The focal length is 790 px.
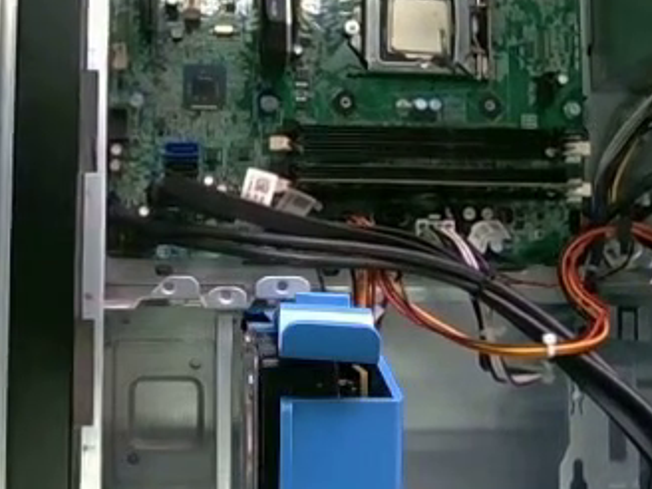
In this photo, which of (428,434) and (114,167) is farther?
(428,434)

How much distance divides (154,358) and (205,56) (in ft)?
0.509

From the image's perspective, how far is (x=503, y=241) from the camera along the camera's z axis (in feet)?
1.330

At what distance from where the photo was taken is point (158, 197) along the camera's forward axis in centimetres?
35.0

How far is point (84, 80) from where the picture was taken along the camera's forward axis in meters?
0.235

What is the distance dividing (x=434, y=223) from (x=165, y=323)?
142mm

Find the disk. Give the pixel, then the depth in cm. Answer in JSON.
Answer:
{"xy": [338, 448], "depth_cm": 12.0}

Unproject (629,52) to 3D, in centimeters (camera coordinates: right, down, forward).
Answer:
(14.6, -9.3, 39.2)

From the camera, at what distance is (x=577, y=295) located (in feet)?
1.215

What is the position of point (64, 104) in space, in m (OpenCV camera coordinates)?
(-0.078, -0.042, 0.229)

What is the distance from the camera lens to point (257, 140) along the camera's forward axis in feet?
1.293

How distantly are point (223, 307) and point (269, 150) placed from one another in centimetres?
16.1

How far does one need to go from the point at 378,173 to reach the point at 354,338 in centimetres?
26.5

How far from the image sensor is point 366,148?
391mm

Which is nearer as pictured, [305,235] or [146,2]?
[305,235]

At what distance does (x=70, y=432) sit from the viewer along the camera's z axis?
0.227 meters

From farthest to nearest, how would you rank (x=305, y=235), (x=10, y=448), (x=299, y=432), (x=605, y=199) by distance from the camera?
(x=605, y=199)
(x=305, y=235)
(x=10, y=448)
(x=299, y=432)

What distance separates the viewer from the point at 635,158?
42.4cm
